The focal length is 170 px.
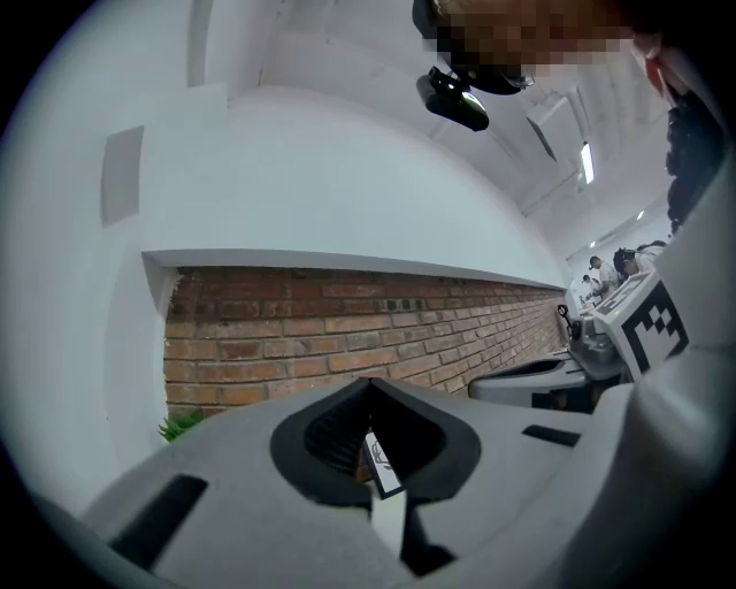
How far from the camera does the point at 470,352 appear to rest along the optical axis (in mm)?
719

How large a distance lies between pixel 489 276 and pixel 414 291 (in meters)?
0.509

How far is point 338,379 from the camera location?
46.7 centimetres

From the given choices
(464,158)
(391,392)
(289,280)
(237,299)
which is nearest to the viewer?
(391,392)

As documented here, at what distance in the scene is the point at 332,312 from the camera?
536mm

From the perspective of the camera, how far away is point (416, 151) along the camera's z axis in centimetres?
100.5

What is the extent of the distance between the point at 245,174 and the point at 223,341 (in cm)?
49.1

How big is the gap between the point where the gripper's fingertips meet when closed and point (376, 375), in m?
0.453

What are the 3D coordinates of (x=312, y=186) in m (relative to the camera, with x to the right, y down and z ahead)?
(-0.179, -0.335, 0.484)

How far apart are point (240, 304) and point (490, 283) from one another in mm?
1327

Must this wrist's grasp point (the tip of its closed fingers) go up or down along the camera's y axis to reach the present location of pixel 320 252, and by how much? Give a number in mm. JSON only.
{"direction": "up", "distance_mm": 155}

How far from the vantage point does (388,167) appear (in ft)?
2.374

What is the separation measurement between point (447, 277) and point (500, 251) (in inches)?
20.20

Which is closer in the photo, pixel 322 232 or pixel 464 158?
pixel 322 232

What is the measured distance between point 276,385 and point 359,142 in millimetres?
1099

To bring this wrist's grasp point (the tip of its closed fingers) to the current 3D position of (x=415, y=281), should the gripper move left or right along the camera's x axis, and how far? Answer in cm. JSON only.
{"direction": "right", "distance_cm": 19.4}

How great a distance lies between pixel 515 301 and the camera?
1.132 m

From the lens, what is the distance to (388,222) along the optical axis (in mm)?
564

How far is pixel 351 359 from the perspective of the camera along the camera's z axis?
503mm

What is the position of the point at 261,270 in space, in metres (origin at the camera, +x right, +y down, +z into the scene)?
(-0.332, -0.067, 0.485)

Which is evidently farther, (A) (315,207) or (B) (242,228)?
(A) (315,207)

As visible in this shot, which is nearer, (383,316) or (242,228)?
(242,228)

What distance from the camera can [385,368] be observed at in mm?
535

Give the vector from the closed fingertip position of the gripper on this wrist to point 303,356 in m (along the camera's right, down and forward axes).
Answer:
(-0.193, 0.125, 0.343)

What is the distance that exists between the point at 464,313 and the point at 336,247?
2.276ft

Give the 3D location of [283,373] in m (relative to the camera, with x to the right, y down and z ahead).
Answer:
(-0.229, 0.218, 0.413)

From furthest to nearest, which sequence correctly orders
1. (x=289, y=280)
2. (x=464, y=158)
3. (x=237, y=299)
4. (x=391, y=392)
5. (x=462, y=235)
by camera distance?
1. (x=464, y=158)
2. (x=462, y=235)
3. (x=289, y=280)
4. (x=237, y=299)
5. (x=391, y=392)
